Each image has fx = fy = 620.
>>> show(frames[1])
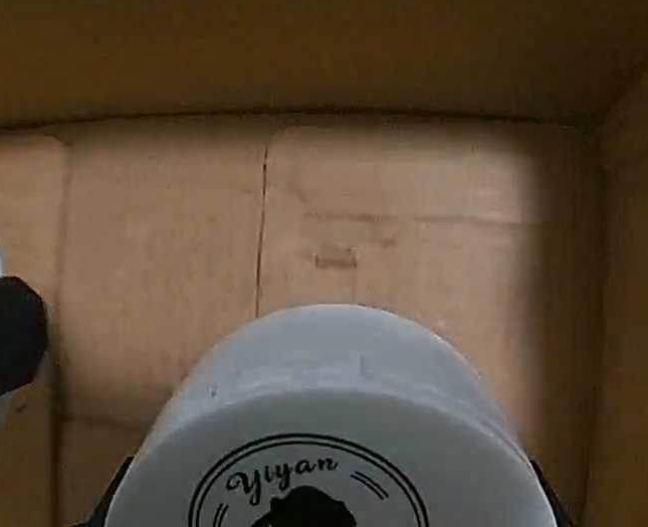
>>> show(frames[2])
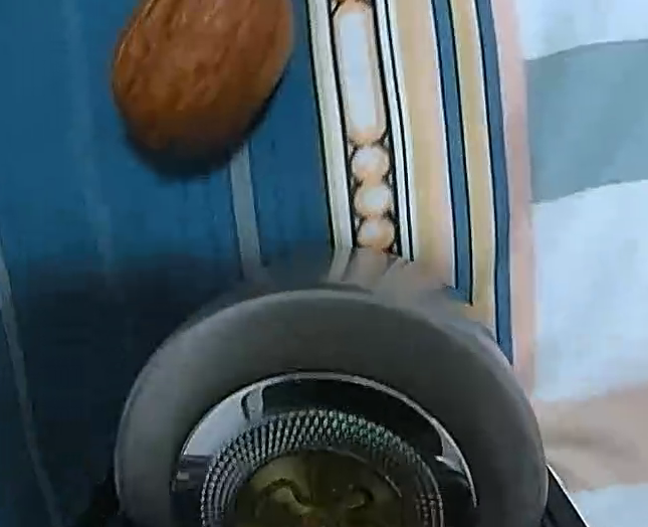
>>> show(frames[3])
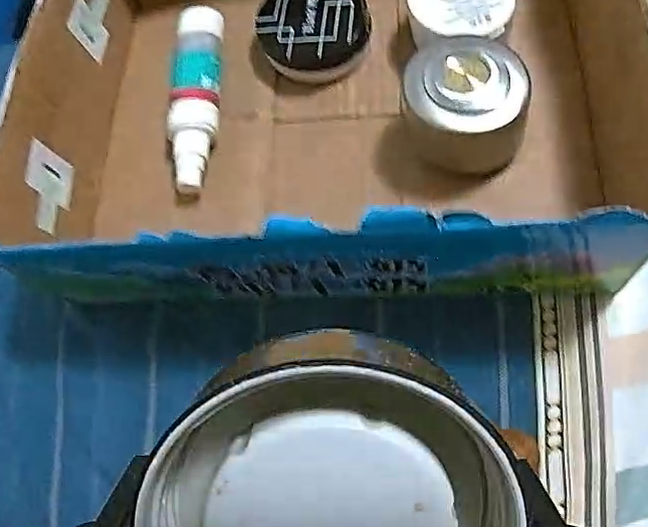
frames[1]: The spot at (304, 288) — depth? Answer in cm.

Approximately 21.6 centimetres.

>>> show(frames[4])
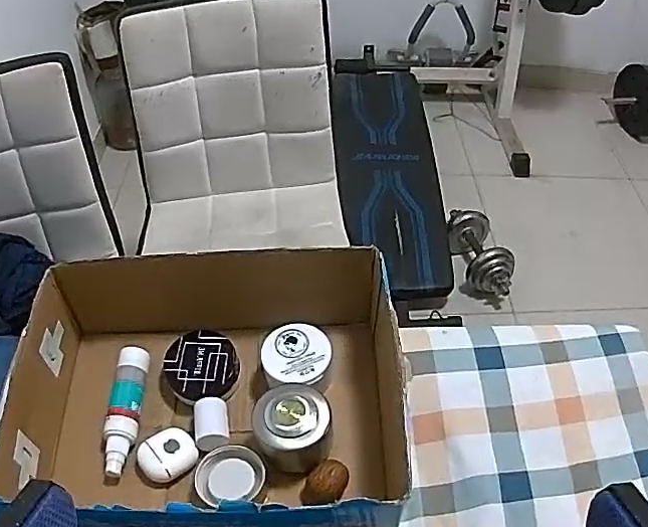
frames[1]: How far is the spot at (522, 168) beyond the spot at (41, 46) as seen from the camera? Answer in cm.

Approximately 3.9 centimetres.

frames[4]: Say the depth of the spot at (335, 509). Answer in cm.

Approximately 41.4 centimetres.

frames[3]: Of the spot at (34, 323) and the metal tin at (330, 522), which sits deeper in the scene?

The spot at (34, 323).

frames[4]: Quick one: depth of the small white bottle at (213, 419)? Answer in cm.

Approximately 55.9 centimetres.

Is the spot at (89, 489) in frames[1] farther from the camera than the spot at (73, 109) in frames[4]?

No.

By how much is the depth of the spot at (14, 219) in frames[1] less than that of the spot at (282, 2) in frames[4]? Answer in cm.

83.5 centimetres.

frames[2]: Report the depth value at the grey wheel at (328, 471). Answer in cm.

Approximately 8.2 centimetres.

